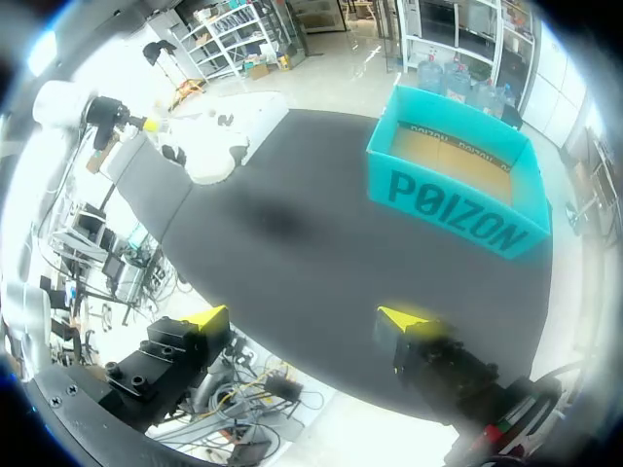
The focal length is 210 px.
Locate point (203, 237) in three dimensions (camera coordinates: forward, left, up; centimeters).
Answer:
(55.6, 29.6, -0.6)

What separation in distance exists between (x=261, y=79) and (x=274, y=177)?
10.579 feet

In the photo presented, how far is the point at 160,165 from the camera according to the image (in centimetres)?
85.1

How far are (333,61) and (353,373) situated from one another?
357.1 centimetres

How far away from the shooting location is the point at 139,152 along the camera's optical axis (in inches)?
44.24

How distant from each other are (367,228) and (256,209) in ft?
0.945

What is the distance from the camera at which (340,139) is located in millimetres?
550

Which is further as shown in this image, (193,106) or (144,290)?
(193,106)

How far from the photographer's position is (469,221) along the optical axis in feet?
0.999

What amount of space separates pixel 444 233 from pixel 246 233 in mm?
476

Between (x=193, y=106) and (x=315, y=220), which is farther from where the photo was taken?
(x=193, y=106)

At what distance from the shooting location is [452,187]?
10.58 inches

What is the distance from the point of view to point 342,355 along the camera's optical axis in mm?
352

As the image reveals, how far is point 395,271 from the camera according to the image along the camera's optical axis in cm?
38.3

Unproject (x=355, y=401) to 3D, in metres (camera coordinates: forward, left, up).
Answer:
(0.794, -0.268, -0.868)

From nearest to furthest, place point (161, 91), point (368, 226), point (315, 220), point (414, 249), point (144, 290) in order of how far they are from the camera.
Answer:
1. point (414, 249)
2. point (368, 226)
3. point (315, 220)
4. point (144, 290)
5. point (161, 91)

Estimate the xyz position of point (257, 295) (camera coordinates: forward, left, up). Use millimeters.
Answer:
(446, 107, -135)

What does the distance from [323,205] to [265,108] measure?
39.9 cm

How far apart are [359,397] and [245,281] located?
0.366 meters

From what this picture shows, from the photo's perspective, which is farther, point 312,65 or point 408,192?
point 312,65

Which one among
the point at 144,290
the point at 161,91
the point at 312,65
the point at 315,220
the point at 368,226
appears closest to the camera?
the point at 368,226

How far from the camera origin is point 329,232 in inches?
17.90

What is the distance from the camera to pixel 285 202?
0.516 metres
